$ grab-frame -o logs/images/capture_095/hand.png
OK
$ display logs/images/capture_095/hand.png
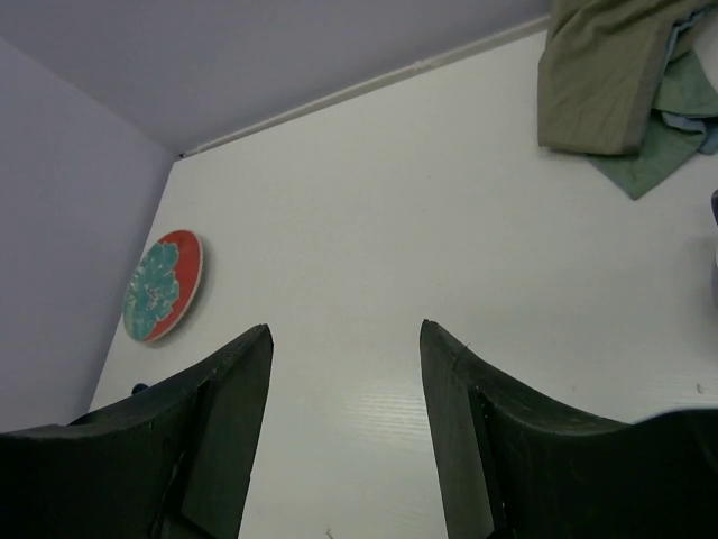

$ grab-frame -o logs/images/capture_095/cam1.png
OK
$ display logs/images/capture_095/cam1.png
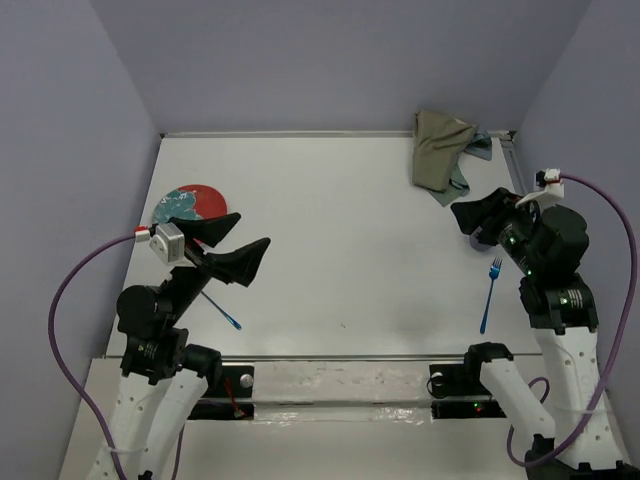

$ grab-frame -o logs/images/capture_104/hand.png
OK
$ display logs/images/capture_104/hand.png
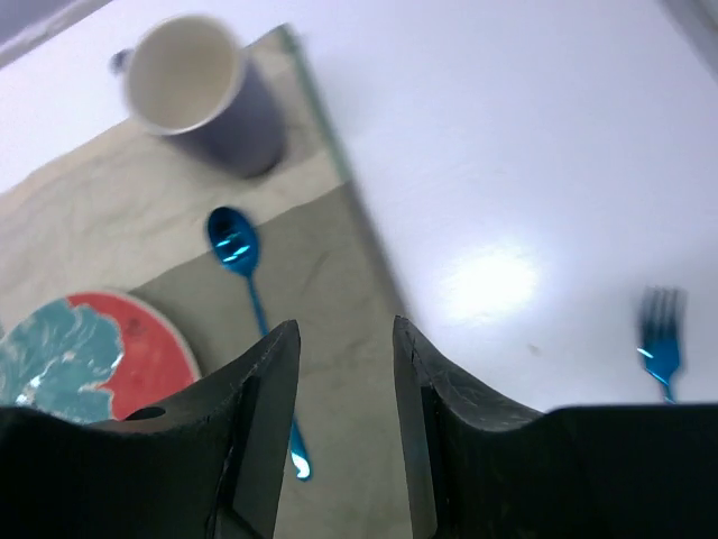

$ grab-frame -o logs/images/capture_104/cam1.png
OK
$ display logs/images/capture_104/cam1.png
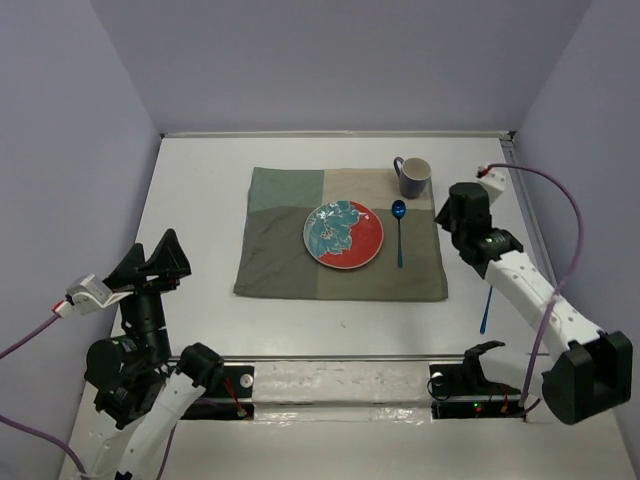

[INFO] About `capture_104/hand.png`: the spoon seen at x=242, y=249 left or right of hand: left
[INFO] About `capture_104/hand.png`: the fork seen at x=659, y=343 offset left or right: right by 0.194m
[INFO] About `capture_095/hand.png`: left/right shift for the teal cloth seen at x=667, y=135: right by 0.294m
